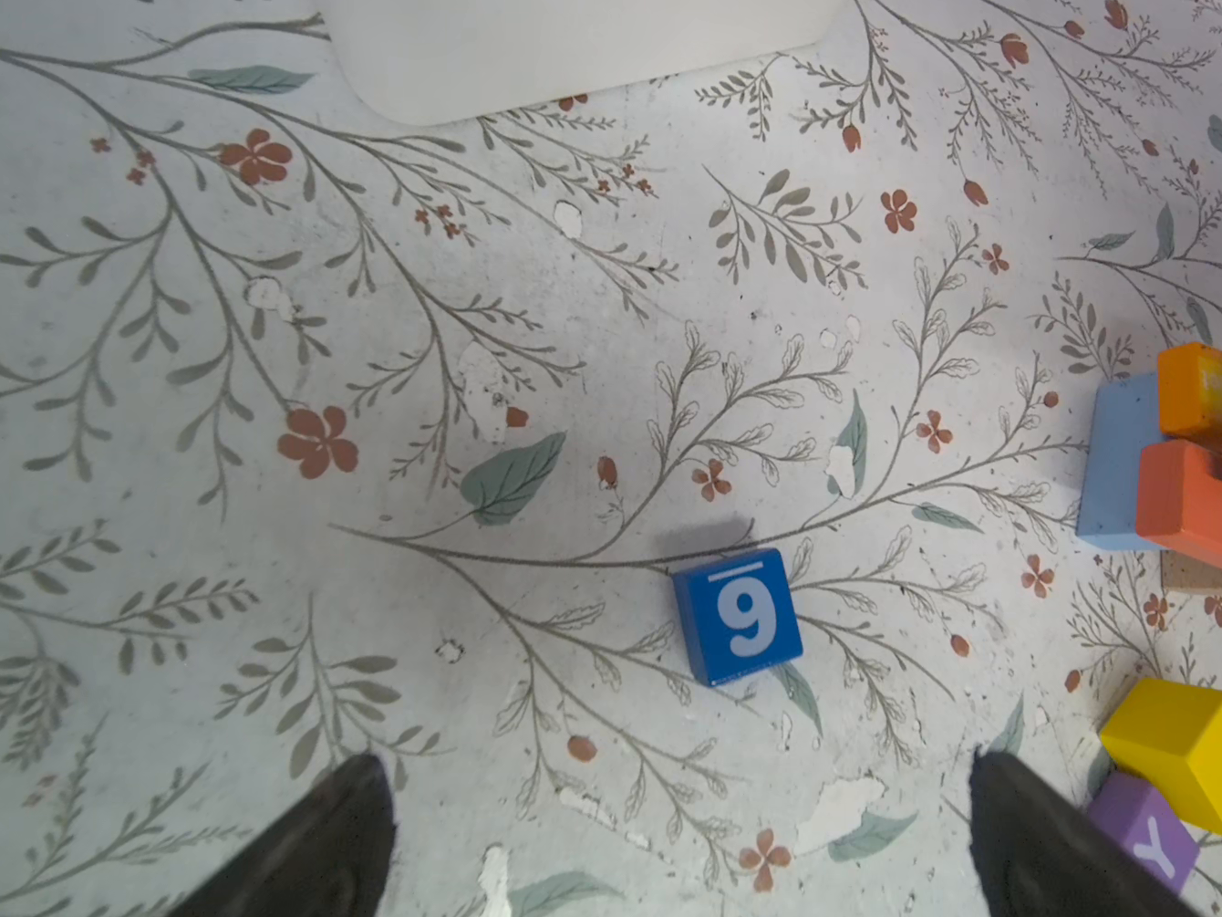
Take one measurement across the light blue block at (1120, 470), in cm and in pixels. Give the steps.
Physical size ≈ 6.2 cm
Edge pixels: (1117, 551), (1124, 381)
Size in the image = √((1124 - 1117)² + (551 - 381)²) = 170 px
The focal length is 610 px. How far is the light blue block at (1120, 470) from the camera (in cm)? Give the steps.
Distance from the camera = focal length × physical size / size in the image = 610 × 6.2 / 170 = 22.2 cm
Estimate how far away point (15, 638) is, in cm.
13.7
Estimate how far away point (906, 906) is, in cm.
18.8
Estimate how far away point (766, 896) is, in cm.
17.6
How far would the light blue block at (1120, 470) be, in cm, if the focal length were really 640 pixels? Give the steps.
Distance from the camera = focal length × physical size / size in the image = 640 × 6.2 / 170 = 23.3 cm
